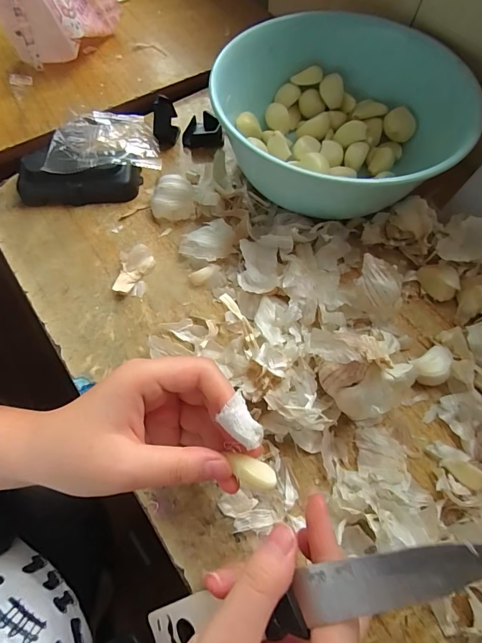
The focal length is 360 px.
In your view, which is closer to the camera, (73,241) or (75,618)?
(75,618)

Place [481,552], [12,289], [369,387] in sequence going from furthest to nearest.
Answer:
[12,289] → [369,387] → [481,552]

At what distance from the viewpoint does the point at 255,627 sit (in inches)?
5.96

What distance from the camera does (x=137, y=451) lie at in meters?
0.18

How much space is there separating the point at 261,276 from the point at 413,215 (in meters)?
0.12

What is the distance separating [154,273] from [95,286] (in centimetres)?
4.7

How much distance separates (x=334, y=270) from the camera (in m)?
0.27

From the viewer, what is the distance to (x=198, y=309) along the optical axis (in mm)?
273

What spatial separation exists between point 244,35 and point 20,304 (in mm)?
1103

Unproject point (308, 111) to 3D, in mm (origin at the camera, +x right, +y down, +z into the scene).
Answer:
(62, -194, 324)

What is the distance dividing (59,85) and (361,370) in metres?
0.38

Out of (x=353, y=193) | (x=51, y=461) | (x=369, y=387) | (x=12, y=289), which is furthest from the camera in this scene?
(x=12, y=289)

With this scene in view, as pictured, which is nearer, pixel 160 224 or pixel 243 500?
pixel 243 500

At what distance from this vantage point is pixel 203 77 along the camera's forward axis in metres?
0.34

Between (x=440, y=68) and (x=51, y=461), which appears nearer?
(x=51, y=461)

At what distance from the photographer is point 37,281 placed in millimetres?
273

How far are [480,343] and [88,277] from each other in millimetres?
285

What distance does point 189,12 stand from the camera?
358mm

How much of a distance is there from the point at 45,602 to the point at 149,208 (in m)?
0.28

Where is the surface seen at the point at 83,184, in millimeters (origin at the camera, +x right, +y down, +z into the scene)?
(-132, -115, 290)

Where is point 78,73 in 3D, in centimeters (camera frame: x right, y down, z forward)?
(-16.1, -24.5, 33.6)

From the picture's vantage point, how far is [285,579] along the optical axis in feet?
0.53

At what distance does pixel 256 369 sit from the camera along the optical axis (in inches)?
9.57
